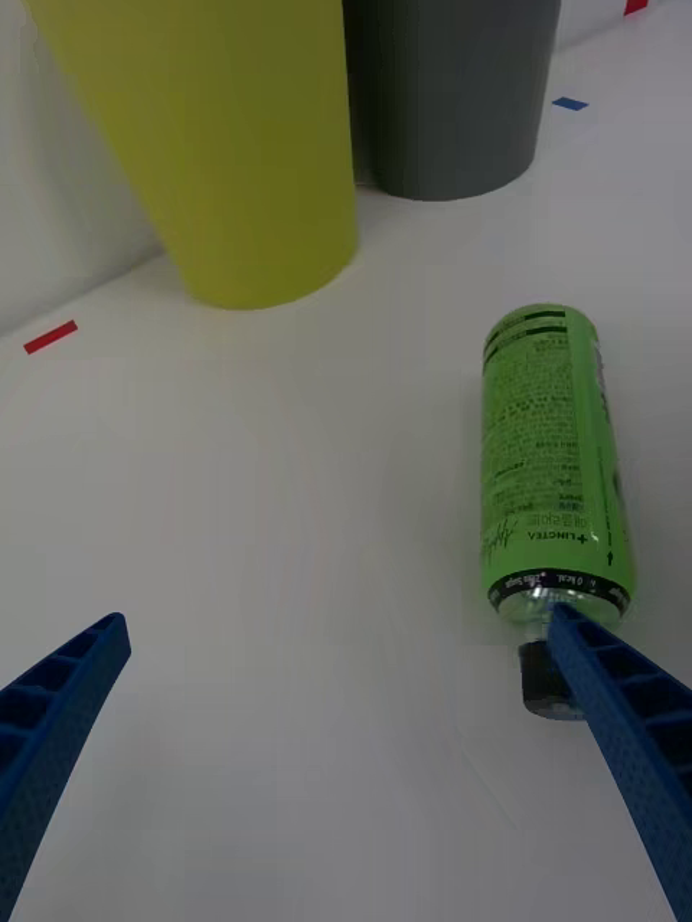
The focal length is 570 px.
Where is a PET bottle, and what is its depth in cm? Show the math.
Pixel: (555, 461)
Endpoints: (480, 524), (622, 502)
Apparent size = √((622 − 480)² + (524 − 502)²) = 144 px
True size ≈ 6.0 cm
Depth = focal length × true size ÷ apparent size = 570 × 6.0 ÷ 144 = 23.8 cm
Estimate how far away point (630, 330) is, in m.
0.361
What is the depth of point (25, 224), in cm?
46.6
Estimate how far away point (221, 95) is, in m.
0.328
